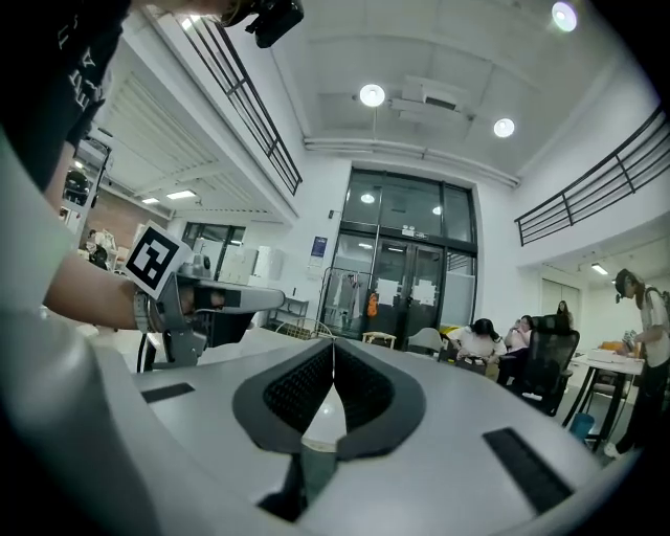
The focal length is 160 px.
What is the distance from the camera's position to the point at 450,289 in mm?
3073

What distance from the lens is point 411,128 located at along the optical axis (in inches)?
128.67

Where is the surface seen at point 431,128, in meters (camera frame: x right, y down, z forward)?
(2.548, -3.616, 3.072)

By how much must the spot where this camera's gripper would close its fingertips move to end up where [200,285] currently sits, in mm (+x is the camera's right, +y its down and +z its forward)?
(-148, -28, 39)

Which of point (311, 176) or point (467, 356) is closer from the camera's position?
point (467, 356)

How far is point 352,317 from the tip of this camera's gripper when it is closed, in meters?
2.843

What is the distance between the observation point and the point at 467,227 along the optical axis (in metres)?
3.330

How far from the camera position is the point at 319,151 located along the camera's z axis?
153.51 inches

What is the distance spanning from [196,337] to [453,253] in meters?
4.272

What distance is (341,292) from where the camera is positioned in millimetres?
3038

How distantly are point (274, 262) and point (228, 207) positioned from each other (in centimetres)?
231.9

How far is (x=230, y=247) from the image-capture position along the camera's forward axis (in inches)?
125.91

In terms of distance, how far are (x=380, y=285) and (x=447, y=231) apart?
7.009 ft

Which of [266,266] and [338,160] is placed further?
[338,160]

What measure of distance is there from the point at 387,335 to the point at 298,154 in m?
4.305

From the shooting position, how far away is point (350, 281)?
305.1 cm

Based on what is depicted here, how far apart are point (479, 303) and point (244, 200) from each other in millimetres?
5730

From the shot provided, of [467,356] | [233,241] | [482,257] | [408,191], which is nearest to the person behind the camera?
[467,356]

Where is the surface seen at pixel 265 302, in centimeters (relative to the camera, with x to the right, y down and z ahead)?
(-9.0, 4.9, 18.7)

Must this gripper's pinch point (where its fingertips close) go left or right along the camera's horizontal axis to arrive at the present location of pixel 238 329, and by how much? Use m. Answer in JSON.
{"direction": "left", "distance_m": 0.135}

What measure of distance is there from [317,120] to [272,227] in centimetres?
331.4

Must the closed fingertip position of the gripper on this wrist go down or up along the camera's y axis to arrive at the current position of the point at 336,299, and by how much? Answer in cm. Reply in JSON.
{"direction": "down", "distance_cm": 62.9}

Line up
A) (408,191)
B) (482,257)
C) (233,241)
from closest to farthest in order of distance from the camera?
(482,257) < (408,191) < (233,241)

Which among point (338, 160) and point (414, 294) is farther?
point (338, 160)

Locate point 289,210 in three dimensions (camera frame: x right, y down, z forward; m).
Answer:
(-1.017, -1.125, 3.240)

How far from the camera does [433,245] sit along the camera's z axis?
10.741 feet

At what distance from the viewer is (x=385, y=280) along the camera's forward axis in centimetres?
330.7
